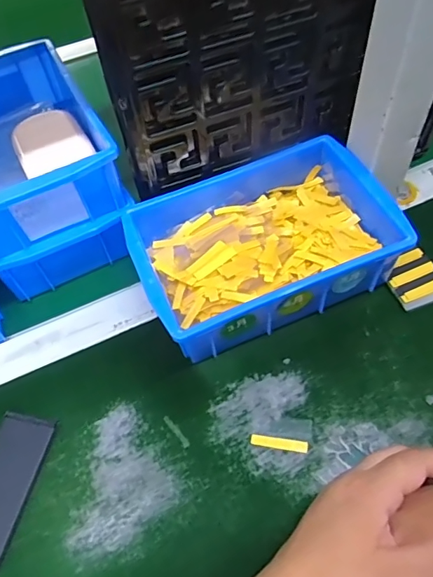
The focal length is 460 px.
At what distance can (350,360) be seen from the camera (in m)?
0.36

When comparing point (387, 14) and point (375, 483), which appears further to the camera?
point (387, 14)

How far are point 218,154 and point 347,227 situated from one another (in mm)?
123

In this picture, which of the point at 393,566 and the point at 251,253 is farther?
the point at 251,253

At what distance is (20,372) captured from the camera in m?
0.37

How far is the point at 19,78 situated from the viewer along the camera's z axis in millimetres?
439

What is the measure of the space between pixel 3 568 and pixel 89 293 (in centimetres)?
25.4

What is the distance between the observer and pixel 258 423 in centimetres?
33.5

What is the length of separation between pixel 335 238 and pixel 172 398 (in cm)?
18.3

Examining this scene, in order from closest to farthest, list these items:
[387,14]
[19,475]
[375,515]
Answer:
[375,515]
[387,14]
[19,475]

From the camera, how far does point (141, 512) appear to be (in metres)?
0.31

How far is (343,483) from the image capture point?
0.817 feet

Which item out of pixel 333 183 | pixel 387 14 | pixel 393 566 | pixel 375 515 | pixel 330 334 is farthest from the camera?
pixel 333 183

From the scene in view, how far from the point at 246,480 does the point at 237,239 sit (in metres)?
0.19

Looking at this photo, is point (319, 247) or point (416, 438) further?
point (319, 247)

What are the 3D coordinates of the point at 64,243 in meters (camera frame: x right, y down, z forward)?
(-0.125, -0.037, 0.378)

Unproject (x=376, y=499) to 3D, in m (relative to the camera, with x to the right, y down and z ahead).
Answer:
(0.082, 0.108, 0.237)

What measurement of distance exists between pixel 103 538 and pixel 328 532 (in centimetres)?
15.4

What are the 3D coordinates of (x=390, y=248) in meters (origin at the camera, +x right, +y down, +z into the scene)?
(0.124, -0.029, 0.330)

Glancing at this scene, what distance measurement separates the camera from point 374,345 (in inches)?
14.12

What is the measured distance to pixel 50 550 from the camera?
0.30 metres

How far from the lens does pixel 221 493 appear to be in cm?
31.1

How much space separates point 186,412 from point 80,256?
0.16 metres
